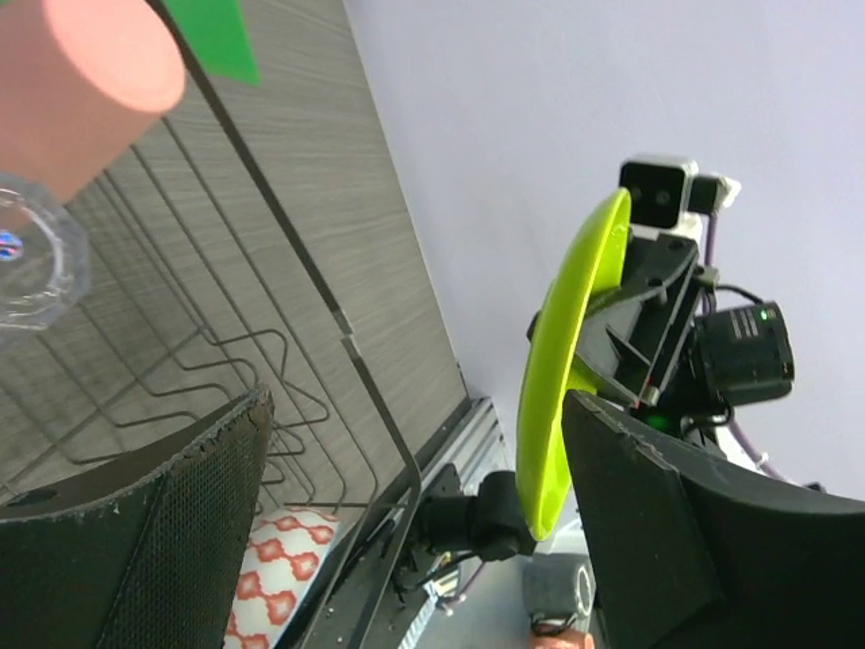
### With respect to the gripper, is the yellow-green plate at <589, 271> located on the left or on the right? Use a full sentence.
Relative to my fingers, the yellow-green plate at <589, 271> is on my right.

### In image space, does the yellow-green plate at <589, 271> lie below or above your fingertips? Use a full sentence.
The yellow-green plate at <589, 271> appears above the fingertips in the shot.

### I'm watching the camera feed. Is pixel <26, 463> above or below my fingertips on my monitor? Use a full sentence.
Pixel <26, 463> appears below the fingertips in the picture.

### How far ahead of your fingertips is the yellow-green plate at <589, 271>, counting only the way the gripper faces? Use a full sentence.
Projected onto the approach axis, the distance from the fingertips to the yellow-green plate at <589, 271> comes to 3.9 cm.

